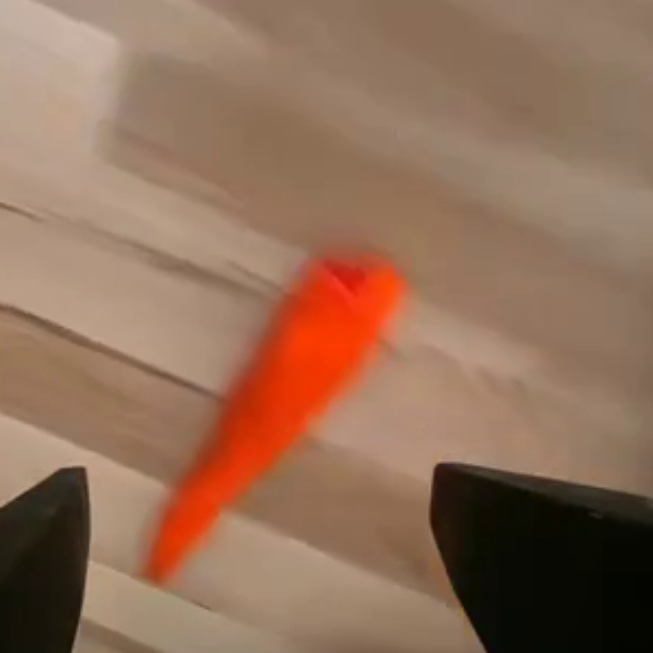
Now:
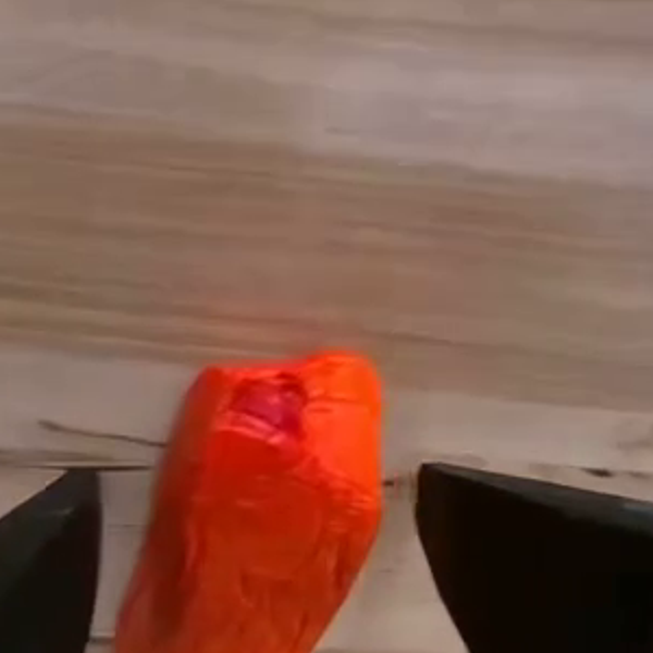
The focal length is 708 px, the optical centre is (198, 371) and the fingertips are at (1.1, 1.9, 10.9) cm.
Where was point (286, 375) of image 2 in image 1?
[357, 271]
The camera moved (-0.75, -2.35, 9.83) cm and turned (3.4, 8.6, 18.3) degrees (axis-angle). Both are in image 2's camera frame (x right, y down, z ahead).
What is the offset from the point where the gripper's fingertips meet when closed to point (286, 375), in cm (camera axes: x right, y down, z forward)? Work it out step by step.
Same point in image 1: (357, 271)
Lens distortion: small
Corrected for the turn = (357, 271) rotated by (-3.4, -8.6, -18.3) degrees = (218, 287)
Disparity in y = 287 - 375 = -88 px
Pixels from centre = 287 - 371 = -84 px
Depth = (focal length * move down - pixels from centre * move ahead) / disparity = (708 * (-2.35) - (-84) * 9.83) / (-88) = (-1663.8 - (-825.72)) / (-88) = -838.08 / (-88) = 9.5 cm
Right of the camera = (x - centre x) * depth / focal length = (286 - 198) * 9.5 / 708 = 1.2 cm
Down from the camera = (y - centre y) * depth / focal length = (375 - 371) * 9.5 / 708 = 0.1 cm
Offset = (right, down, depth) - fingertips = (1.2, 0.1, 9.5) - (1.1, 1.9, 10.9) = (0.1, -1.8, -1.4) cm
Would closing now pinch that exact spot? no
